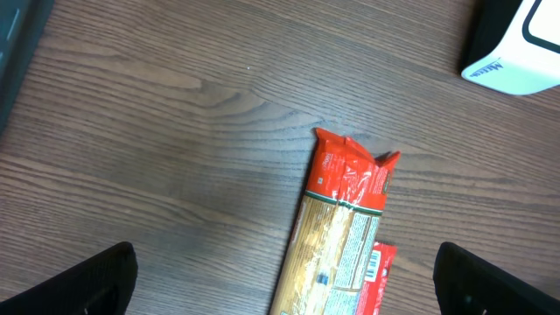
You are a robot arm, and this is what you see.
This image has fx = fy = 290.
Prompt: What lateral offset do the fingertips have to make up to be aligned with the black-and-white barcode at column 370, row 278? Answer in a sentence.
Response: For the fingers to line up with the black-and-white barcode at column 370, row 278, the hand should shift 9.5 cm to the right.

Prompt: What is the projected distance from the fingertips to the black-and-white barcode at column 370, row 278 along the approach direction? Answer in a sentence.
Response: The along-axis distance from the fingertips to the black-and-white barcode at column 370, row 278 works out to 14.1 cm.

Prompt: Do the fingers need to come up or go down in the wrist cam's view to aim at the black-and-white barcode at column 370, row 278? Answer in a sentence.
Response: To line up on the black-and-white barcode at column 370, row 278, the camera view shows the gripper should go down.

